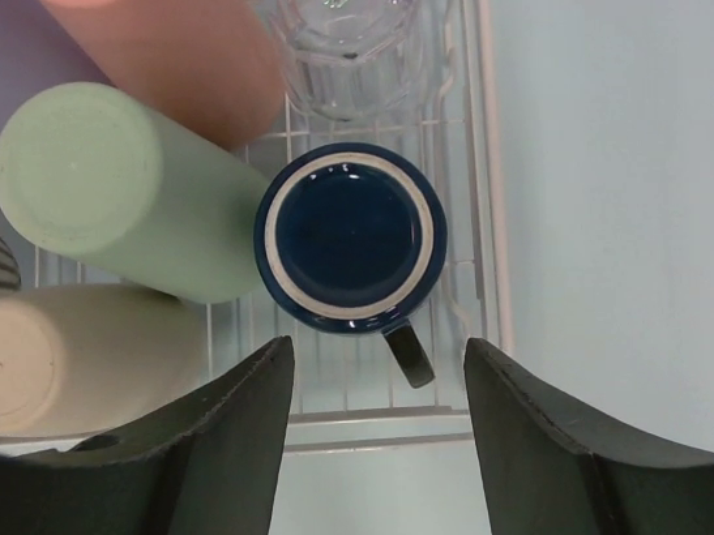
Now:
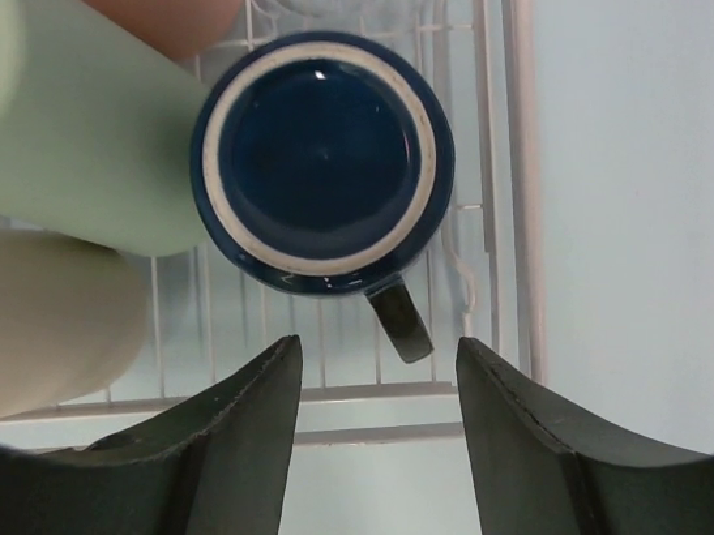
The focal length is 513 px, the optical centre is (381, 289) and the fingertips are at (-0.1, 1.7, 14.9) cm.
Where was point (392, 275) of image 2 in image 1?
[401, 318]
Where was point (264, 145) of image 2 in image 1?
[308, 224]
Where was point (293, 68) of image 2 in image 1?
[330, 170]
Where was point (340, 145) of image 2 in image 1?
[363, 224]
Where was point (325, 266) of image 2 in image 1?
[351, 312]
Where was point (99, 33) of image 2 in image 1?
[198, 151]
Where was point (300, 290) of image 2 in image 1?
[333, 329]
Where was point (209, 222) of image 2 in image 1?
[267, 280]
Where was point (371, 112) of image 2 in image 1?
[386, 201]
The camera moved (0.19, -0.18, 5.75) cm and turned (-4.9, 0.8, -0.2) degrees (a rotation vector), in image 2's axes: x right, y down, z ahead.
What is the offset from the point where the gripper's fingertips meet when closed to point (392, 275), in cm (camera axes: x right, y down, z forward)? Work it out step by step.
In image 1: (401, 318)
Lens distortion: small
With the camera's turn undone = (401, 318) rotated by (4.9, -0.8, 0.2) degrees = (394, 274)
Shift in x = 394 − 392 = 2 px, too small to triangulate
Depth by eye ≈ 16.0 cm
Right of the camera = (x − centre x) × depth ÷ focal length = (392 − 381) × 16.0 ÷ 513 = 0.3 cm
Down from the camera = (y − centre y) × depth ÷ focal length = (275 − 289) × 16.0 ÷ 513 = -0.4 cm
Offset = (right, down, depth) − fingertips = (0.3, -0.4, 16.0) − (-0.1, 1.7, 14.9) = (0.4, -2.1, 1.1) cm
Is that point where the fingertips would close? no
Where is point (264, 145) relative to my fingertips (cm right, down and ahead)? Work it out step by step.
In image 1: (308, 224)
Lens distortion: small
With the camera's turn undone = (308, 224) rotated by (4.9, -0.8, 0.2) degrees = (300, 178)
Shift in x = 300 − 264 = 36 px
Pixels from centre = 300 − 381 = -81 px
Depth = (focal length × move right − pixels from centre × move ahead) ÷ shift = (513 × 0.19 − (-81) × 5.75) ÷ 36 = (97.47 − (-465.75)) ÷ 36 = 563.22 ÷ 36 = 15.6 cm
Right of the camera = (x − centre x) × depth ÷ focal length = (264 − 381) × 15.6 ÷ 513 = -3.6 cm
Down from the camera = (y − centre y) × depth ÷ focal length = (145 − 289) × 15.6 ÷ 513 = -4.4 cm
Offset = (right, down, depth) − fingertips = (-3.6, -4.4, 15.6) − (-0.1, 1.7, 14.9) = (-3.5, -6.1, 0.7) cm
Is that point where the fingertips would close? no
